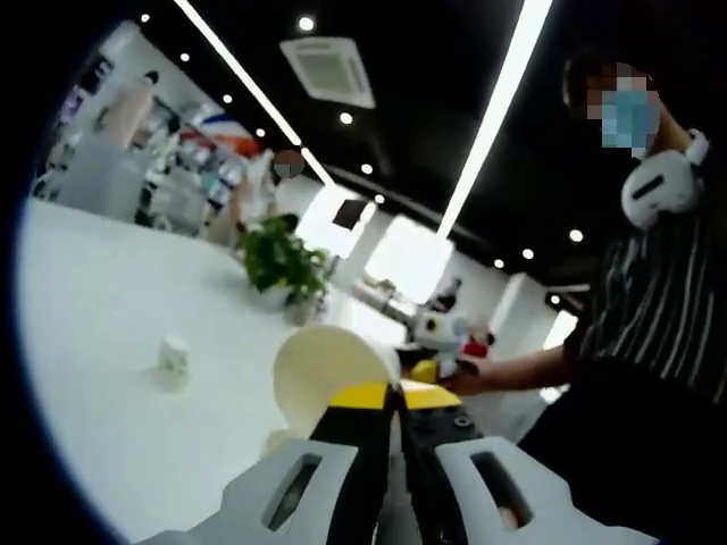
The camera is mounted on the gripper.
**Is the point at (215, 278) in front of the point at (394, 262), as seen from the camera?**
yes

**Which is nearer in depth, the point at (199, 215) or the point at (309, 444)?**
the point at (309, 444)

**Find the distance between the point at (272, 361) and the camera. Round it. Spell it out.**
fifty-two centimetres

**The point at (470, 139) or the point at (335, 83): which one is nearer the camera?**
the point at (335, 83)

**Could you tell me how far apart the point at (215, 278) and the point at (199, 215) really are? Round it. Spell it out.**
one hundred eighty-seven centimetres

